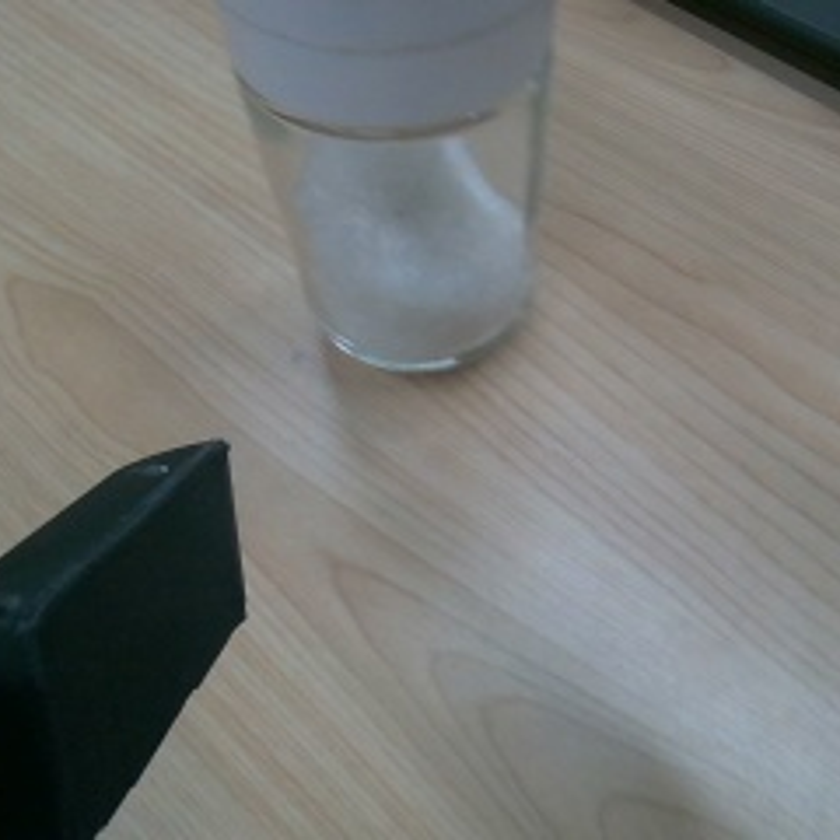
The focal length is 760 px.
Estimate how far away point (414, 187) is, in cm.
14.1
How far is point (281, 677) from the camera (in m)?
0.159
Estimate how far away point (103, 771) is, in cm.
6.5
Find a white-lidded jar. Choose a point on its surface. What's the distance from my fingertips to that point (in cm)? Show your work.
Where the fingertips would meet: pixel (583, 463), depth ~ 11.2 cm
White-lidded jar: pixel (393, 85), depth ~ 12.0 cm
Ahead = object depth - fingertip depth = 12.0 - 11.2 = 0.8 cm
Right of the fingertips ~ -2.9 cm
Down from the fingertips ~ -5.9 cm
Distance = sqrt(ahead**2 + right**2 + down**2) = sqrt(0.8**2 + (-2.9)**2 + (-5.9)**2) = 6.6 cm
